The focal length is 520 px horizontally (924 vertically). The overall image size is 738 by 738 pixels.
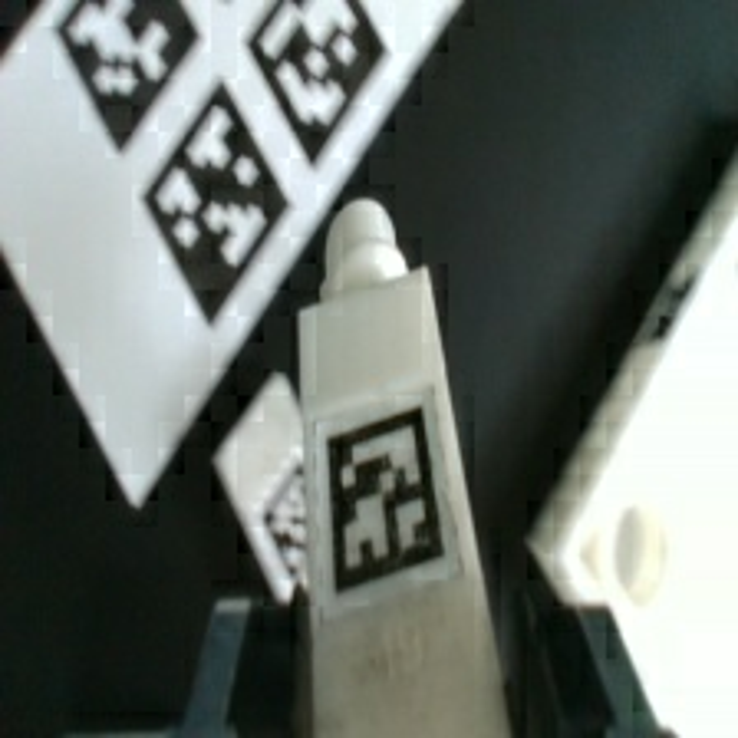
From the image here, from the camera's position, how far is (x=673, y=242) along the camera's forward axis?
0.248 meters

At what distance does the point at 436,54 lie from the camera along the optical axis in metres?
0.247

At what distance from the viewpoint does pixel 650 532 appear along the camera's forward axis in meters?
0.234

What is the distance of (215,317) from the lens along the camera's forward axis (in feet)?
0.763

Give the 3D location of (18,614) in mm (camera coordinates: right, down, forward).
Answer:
(-151, 60, 220)

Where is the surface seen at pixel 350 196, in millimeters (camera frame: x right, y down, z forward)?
(-11, -43, 240)

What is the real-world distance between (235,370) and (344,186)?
68mm

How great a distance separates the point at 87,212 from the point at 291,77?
9.7 cm

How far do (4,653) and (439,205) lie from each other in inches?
8.58

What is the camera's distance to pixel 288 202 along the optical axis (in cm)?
23.8

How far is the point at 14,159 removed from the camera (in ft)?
0.765

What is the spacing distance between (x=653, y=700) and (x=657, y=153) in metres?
0.143

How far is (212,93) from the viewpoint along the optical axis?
0.240 meters

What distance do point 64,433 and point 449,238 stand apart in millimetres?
177

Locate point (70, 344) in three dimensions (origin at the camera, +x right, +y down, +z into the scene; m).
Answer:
(-0.133, -0.005, 0.229)

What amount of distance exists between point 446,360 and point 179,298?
0.121 m

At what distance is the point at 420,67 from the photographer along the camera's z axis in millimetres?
246

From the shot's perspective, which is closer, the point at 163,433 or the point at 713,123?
the point at 163,433

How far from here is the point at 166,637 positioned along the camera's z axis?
0.732 feet

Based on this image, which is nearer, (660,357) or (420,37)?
(660,357)
